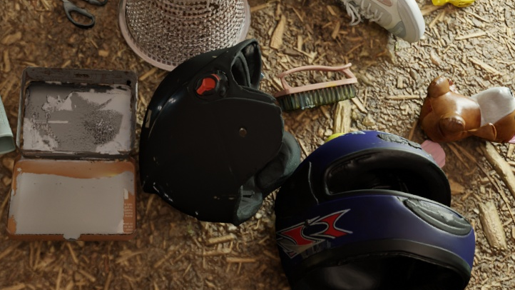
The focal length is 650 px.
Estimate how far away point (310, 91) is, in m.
1.089
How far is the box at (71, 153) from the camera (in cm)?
96.7
